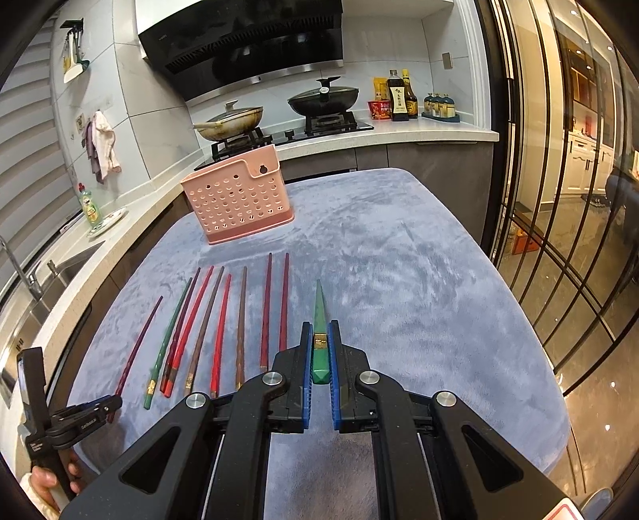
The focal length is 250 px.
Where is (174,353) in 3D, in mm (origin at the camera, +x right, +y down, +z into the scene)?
(-189, 109, 266)

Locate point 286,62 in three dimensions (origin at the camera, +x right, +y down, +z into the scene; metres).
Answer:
(-0.175, -1.043, 0.920)

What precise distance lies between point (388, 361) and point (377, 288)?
0.10 m

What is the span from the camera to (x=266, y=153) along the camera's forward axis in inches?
16.80

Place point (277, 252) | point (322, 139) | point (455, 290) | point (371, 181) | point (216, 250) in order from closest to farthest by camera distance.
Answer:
1. point (455, 290)
2. point (277, 252)
3. point (216, 250)
4. point (371, 181)
5. point (322, 139)

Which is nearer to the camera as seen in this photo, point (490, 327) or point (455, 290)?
point (490, 327)

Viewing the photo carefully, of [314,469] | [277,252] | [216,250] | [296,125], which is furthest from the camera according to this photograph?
[296,125]

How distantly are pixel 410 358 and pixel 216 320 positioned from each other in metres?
0.24

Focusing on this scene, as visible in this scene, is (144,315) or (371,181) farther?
(371,181)

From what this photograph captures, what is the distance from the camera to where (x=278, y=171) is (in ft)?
1.36

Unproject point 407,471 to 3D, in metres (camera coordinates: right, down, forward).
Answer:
(0.019, 0.044, 0.038)

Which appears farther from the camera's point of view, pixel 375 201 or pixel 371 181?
pixel 371 181

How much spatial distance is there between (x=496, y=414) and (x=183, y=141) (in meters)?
1.51

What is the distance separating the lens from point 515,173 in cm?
74.5

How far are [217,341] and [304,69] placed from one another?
1326 millimetres

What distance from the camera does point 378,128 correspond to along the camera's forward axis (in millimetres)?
857

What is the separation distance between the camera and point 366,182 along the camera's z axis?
55.0 cm

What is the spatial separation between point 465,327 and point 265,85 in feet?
4.68

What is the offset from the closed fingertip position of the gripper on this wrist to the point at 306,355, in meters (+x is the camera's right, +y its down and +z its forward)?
(-0.006, -0.004, -0.041)

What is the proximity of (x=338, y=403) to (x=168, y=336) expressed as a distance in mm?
321

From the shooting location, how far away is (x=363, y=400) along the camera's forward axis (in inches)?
2.61

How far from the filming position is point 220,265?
401 millimetres

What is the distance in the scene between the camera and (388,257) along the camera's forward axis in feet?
1.06

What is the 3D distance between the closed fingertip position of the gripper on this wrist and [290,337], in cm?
14.0

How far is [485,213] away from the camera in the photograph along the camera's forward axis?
996 millimetres

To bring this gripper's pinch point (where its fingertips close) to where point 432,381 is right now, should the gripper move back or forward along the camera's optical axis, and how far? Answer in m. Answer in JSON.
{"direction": "forward", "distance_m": 0.058}

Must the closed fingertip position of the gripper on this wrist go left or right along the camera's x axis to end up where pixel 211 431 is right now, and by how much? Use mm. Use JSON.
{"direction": "left", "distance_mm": 32}
